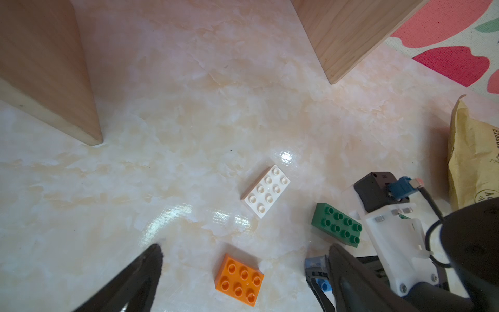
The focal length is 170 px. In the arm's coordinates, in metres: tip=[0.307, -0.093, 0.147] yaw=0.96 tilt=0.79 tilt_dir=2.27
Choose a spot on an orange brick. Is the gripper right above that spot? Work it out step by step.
Orange brick: at (239, 277)
Going straight down, the gripper lands at: (219, 227)
Gap right in the image ~ 0.023 m
Gap up in the image ~ -0.049 m
Image right, in the arm's axes = (cos(yaw), sin(yaw)) = (cos(0.96), sin(0.96)) = (0.574, 0.819)
Image up, in the arm's axes = (-sin(yaw), cos(yaw)) = (-0.819, 0.574)
Move = gap right * image right + gap up * image up = 0.023 * (0.574, 0.819) + (-0.049) * (-0.819, 0.574) = (0.053, -0.009) m
Goal = tip + move = (0.307, -0.093) + (0.053, -0.009) = (0.360, -0.102) m
Distance to move = sqrt(0.053**2 + (-0.009)**2) = 0.054 m
Lined up (within 0.02 m)? 0.054 >= 0.02, so no
